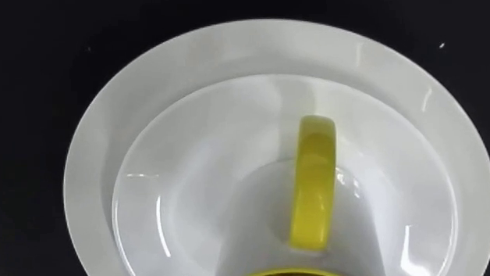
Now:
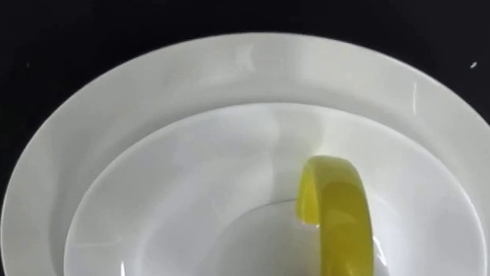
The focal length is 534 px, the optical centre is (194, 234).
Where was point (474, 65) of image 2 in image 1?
[443, 44]
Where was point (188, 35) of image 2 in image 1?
[212, 23]
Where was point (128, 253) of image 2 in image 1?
[163, 202]
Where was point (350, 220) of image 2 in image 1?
[320, 155]
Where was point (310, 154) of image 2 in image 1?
[303, 115]
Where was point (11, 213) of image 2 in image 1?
[72, 167]
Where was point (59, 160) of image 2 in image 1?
[110, 122]
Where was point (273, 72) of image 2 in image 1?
[274, 49]
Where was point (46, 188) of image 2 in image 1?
[100, 145]
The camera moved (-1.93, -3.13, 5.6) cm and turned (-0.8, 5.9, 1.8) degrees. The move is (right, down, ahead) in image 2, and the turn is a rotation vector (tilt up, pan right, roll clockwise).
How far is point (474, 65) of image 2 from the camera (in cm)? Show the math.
Match in image 1: (443, 44)
Lens distortion: small
With the camera's turn undone = (443, 44) rotated by (0.8, -5.9, -1.8) degrees = (374, 37)
Shift in x = 374 - 474 = -100 px
Pixels from centre = 374 - 194 = 180 px
Depth = (focal length × move right - pixels from centre × move ahead) / shift = (534 × (-1.93) - 180 × 5.6) / (-100) = (-1030.62 - 1008) / (-100) = -2038.62 / (-100) = 20.4 cm
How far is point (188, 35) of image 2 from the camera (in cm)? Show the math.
Match in image 1: (212, 23)
Lens distortion: small
With the camera's turn undone = (212, 23) rotated by (0.8, -5.9, -1.8) degrees = (150, 14)
Shift in x = 150 - 188 = -38 px
Pixels from centre = 150 - 194 = -44 px
Depth = (focal length × move right - pixels from centre × move ahead) / shift = (534 × (-1.93) - (-44) × 5.6) / (-38) = (-1030.62 - (-246.4)) / (-38) = -784.22 / (-38) = 20.6 cm
